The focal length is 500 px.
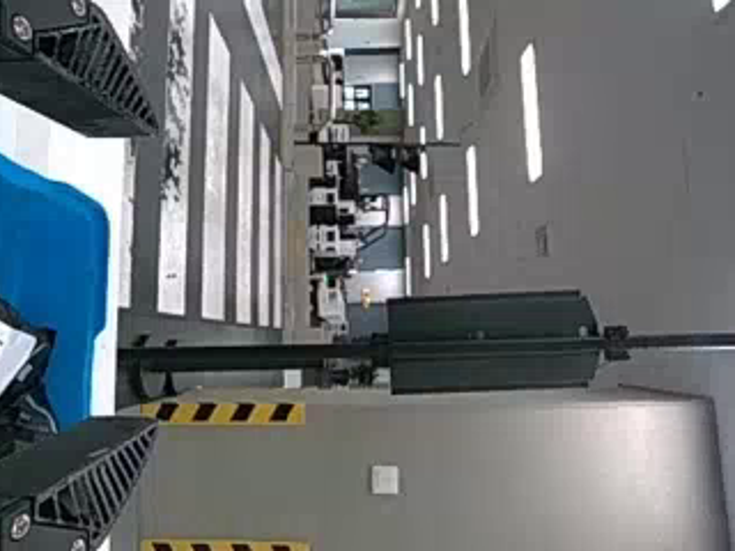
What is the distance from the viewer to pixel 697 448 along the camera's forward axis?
235.7cm

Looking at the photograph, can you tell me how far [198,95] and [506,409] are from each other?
272.7 centimetres

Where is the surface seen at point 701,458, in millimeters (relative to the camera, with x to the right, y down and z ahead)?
(1523, 837, 2353)

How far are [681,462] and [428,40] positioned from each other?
6519mm

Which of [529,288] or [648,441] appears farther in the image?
[529,288]

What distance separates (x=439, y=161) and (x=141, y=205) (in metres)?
5.954

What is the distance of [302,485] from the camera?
2.324m

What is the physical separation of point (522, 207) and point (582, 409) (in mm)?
3043

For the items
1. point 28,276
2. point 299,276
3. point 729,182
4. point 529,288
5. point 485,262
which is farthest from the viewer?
point 299,276

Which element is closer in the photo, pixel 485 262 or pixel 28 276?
pixel 28 276

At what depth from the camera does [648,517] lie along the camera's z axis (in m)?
2.323

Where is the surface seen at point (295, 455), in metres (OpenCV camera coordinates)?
(-0.345, 0.853, 2.342)

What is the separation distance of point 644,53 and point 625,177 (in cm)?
70.7

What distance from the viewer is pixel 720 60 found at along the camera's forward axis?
91.67 inches

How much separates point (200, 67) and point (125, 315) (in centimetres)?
194.6

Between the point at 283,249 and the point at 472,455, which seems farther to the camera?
the point at 283,249

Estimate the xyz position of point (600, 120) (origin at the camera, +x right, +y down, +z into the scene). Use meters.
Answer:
(1.571, -1.051, 3.444)

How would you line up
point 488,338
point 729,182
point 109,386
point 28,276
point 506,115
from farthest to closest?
point 506,115
point 729,182
point 488,338
point 109,386
point 28,276

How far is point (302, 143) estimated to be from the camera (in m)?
7.224

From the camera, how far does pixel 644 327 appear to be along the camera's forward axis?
2981mm

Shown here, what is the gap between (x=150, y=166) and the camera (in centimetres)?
251.8

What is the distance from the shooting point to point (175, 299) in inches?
112.10

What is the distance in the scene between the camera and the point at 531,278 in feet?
15.974
